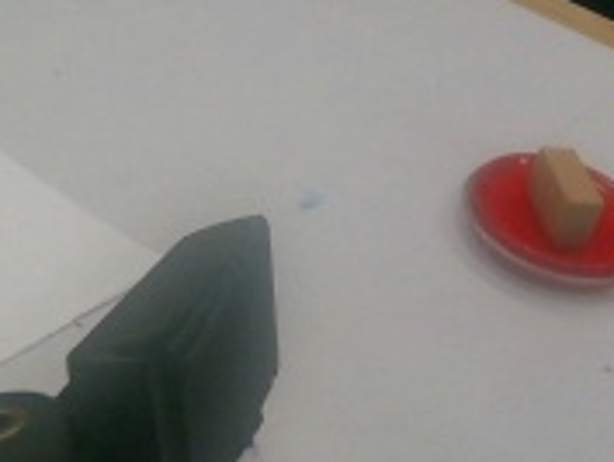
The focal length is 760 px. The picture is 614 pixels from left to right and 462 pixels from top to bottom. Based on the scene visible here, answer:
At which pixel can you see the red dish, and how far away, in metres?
[508,227], 0.281 metres

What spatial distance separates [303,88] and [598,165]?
0.15 m

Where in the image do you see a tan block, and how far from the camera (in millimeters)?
[560, 196], 269 millimeters

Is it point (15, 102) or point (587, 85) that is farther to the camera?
point (587, 85)

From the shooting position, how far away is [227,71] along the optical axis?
14.82 inches

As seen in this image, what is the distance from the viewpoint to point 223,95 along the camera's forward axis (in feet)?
1.17

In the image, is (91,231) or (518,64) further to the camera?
(518,64)

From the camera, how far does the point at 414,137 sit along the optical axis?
35.2cm

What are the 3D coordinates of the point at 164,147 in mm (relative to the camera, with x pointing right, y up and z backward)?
(-55, 34, -322)

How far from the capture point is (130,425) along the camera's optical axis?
7.0 cm

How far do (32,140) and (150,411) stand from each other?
0.882 feet

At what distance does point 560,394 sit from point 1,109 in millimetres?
245

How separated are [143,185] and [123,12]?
5.71 inches

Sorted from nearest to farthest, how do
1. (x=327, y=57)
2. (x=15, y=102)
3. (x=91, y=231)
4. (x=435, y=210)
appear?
(x=91, y=231)
(x=435, y=210)
(x=15, y=102)
(x=327, y=57)

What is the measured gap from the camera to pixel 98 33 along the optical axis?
1.272 ft

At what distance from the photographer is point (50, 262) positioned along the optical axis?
26.6cm

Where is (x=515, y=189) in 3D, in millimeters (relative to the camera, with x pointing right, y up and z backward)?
(86, 17, -302)

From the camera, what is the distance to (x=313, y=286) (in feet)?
0.88

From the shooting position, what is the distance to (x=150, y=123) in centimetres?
33.4
